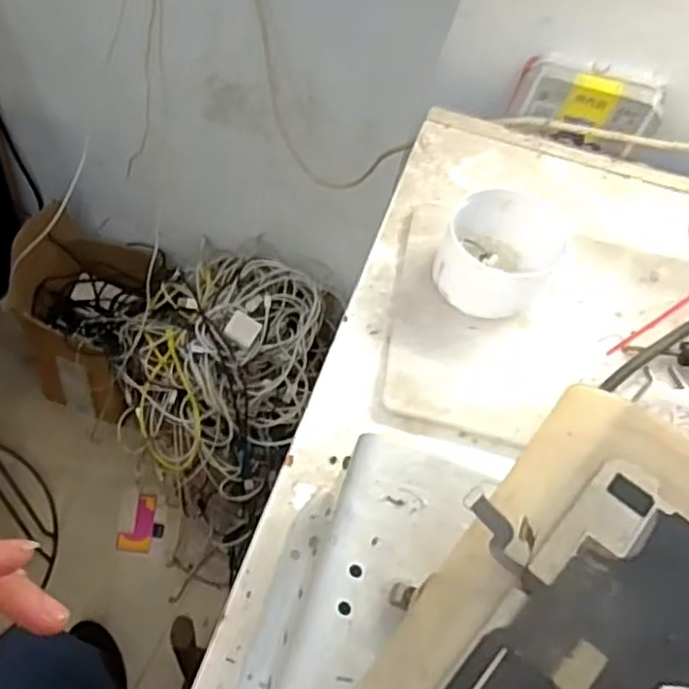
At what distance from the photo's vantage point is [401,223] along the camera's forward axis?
49.7 cm

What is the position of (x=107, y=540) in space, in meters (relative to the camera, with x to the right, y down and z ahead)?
(-0.374, 0.305, 1.038)

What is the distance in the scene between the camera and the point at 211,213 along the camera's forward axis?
105.4cm

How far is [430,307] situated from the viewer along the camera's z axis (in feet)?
1.483

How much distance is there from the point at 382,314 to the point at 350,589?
210 millimetres

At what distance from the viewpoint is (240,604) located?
0.347 metres

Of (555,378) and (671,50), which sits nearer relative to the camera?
(555,378)

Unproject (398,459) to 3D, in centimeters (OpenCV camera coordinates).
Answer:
(1.8, 4.8, 31.2)

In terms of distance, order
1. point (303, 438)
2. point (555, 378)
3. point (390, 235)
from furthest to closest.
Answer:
point (390, 235), point (555, 378), point (303, 438)

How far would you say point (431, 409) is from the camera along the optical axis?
41.6cm

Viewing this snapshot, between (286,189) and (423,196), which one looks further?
(286,189)

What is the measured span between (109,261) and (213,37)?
0.461 m

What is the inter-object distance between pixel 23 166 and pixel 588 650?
1.135 meters

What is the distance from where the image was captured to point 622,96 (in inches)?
21.09

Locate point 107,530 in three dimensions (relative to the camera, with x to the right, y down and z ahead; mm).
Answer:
(-378, 293, 1049)

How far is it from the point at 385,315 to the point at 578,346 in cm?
11.2

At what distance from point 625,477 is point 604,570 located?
3.3 centimetres

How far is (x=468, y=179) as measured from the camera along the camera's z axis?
21.03 inches

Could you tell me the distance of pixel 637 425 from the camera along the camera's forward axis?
0.868ft

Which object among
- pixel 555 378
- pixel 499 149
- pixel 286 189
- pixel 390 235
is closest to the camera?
pixel 555 378

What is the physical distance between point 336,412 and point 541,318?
0.472 feet

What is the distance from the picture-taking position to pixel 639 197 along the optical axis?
550 millimetres
